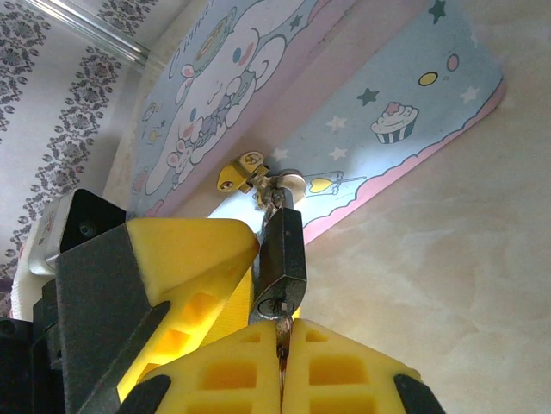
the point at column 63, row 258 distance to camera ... 113 millimeters
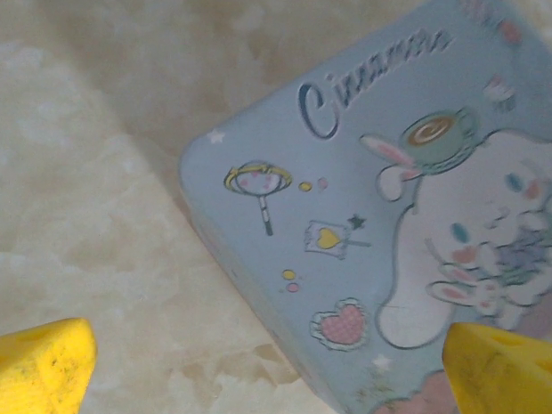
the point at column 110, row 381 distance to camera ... 158 millimeters
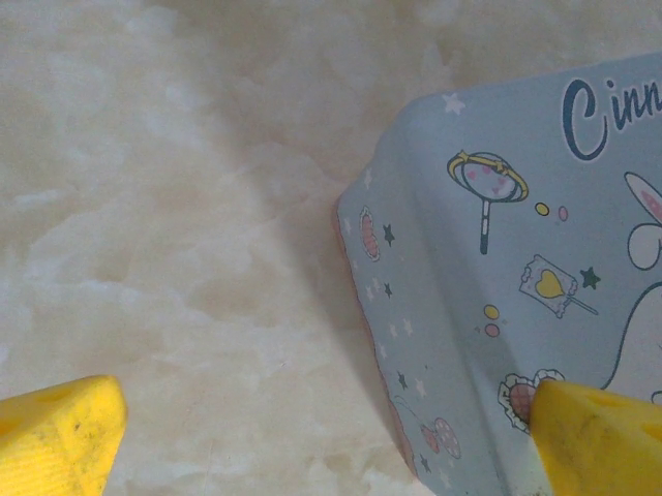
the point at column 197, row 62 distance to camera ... 168 millimeters
